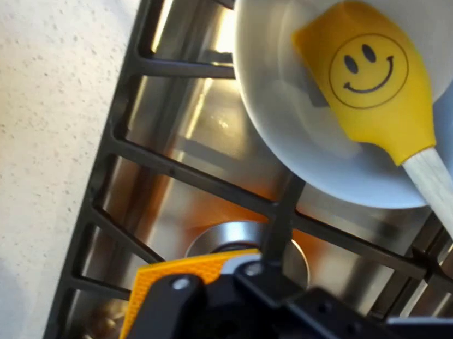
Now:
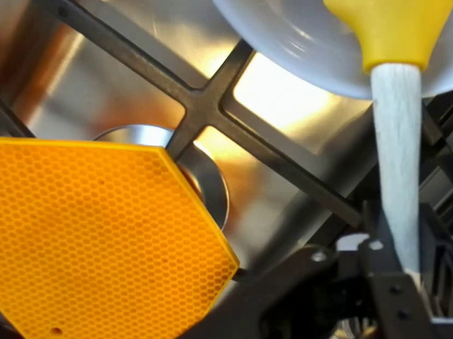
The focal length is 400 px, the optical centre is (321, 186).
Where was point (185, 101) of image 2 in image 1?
[268, 214]
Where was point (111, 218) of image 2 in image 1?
hidden
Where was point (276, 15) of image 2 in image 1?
[328, 156]
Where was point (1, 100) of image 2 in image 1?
[137, 239]
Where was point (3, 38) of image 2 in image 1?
[125, 188]
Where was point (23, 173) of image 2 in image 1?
hidden
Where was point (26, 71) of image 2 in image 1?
[142, 204]
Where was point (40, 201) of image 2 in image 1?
hidden
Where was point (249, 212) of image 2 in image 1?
[325, 270]
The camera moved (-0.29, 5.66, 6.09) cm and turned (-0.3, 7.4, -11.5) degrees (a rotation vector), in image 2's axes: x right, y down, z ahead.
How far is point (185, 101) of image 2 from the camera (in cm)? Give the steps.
In image 1: (268, 214)
Lens distortion: small
Without the rotation = (268, 214) rotated by (0.3, -7.4, 11.5) degrees = (210, 196)
Disparity in y = 196 - 101 = 95 px
Pixels from centre = 196 - 186 = 10 px
Depth = (focal length · move down - pixels from centre · move ahead) / disparity = (400 · 5.66 - 10 · 6.09) / 95 = (2264 - 60.9) / 95 = 2203.1 / 95 = 23.2 cm
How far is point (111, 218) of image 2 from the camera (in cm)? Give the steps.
In image 1: hidden, so can't triangulate
Depth ≈ 25.6 cm
